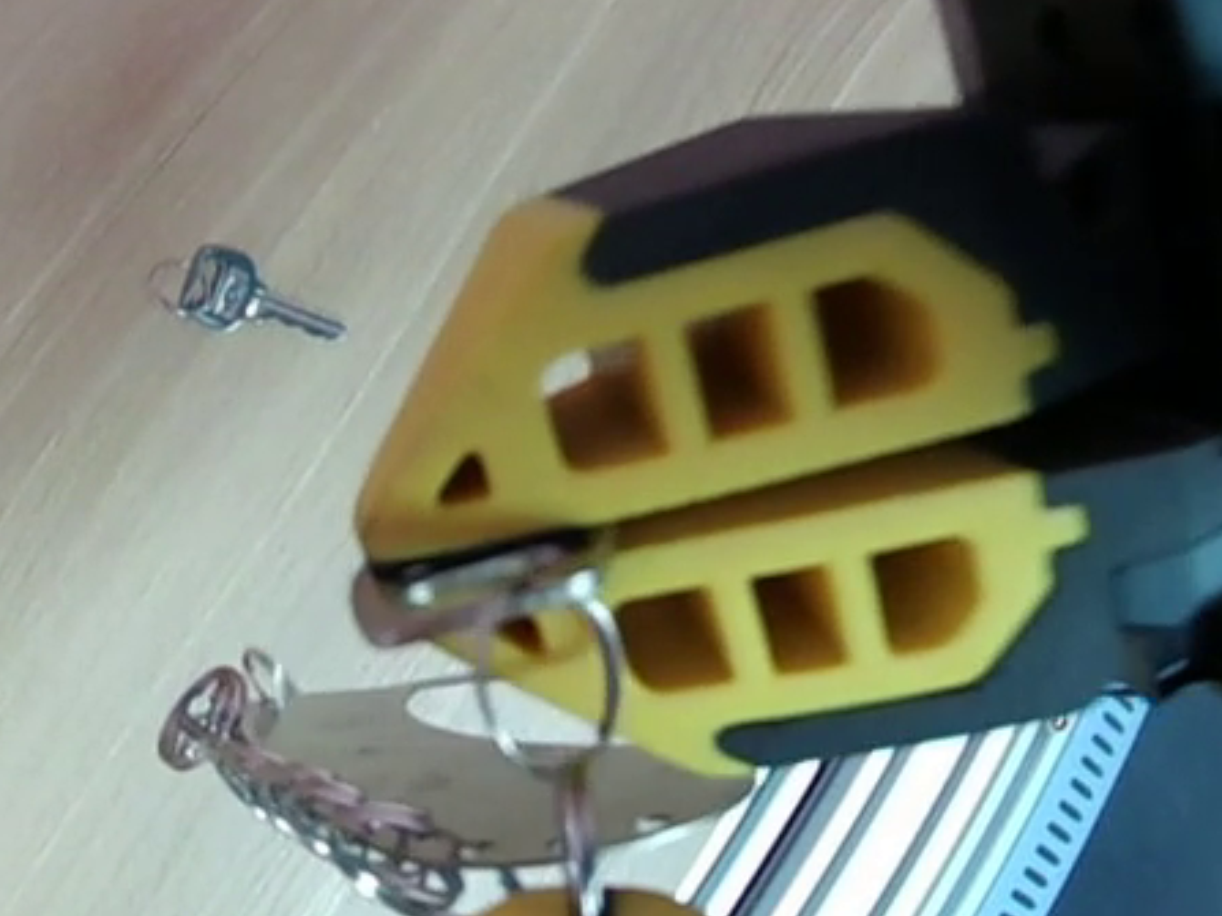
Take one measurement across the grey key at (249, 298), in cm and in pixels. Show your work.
Physical size ≈ 5.4 cm
Edge pixels: (183, 276), (342, 329)
Apparent size = √((342 − 183)² + (329 − 276)²) = 168 px
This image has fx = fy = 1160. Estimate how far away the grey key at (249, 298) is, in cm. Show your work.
Distance = focal length × physical size ÷ apparent size = 1160 × 5.4 ÷ 168 = 37.3 cm
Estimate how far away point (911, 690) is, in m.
0.100
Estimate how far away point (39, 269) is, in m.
0.327
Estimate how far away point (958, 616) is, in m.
0.098
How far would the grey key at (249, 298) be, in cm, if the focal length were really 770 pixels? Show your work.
Distance = focal length × physical size ÷ apparent size = 770 × 5.4 ÷ 168 = 24.8 cm
